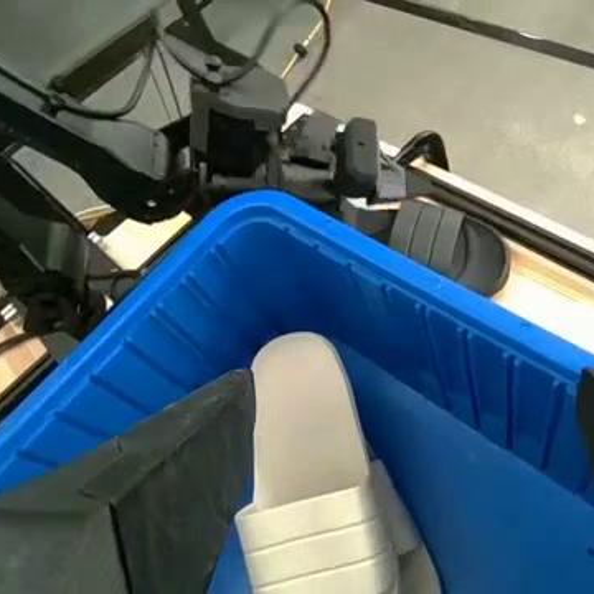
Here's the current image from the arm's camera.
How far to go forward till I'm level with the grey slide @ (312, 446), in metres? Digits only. 0.248
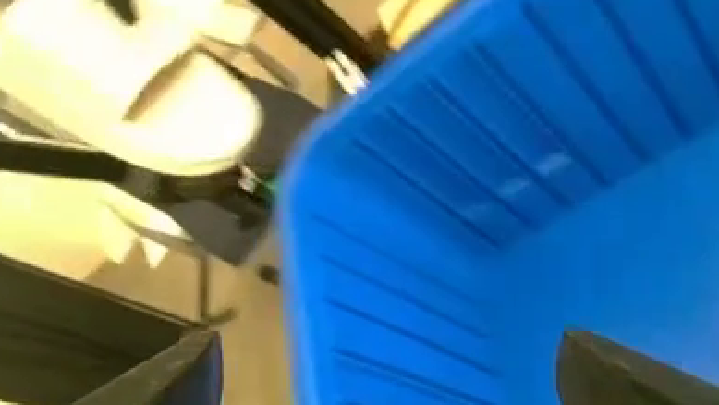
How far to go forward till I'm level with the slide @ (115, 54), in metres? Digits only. 0.219
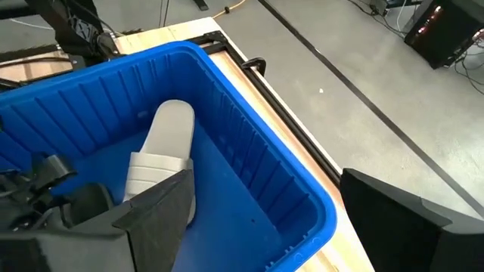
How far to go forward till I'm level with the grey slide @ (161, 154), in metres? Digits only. 0.326
